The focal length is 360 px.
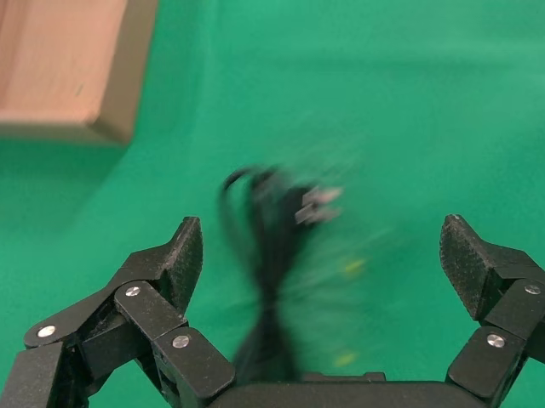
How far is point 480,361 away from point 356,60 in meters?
0.293

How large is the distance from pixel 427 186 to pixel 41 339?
0.266 m

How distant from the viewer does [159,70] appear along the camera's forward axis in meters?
0.347

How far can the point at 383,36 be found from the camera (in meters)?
0.318

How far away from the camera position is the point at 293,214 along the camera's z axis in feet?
0.991

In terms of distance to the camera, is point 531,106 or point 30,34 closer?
point 531,106

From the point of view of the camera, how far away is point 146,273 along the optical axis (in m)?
0.116

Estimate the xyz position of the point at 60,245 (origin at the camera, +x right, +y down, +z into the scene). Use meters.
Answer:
(-0.181, 0.035, 0.327)

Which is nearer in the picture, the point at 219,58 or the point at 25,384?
the point at 25,384

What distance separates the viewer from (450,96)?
293mm

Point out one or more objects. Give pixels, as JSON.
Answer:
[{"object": "cable", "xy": [264, 256]}]

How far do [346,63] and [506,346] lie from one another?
28.8cm

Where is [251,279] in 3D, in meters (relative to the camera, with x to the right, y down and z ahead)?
(-0.016, 0.062, 0.301)

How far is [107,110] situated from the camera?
316 millimetres

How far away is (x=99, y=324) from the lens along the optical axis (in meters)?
0.102

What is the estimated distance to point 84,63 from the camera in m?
0.367

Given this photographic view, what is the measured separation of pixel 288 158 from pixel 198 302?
0.467 feet
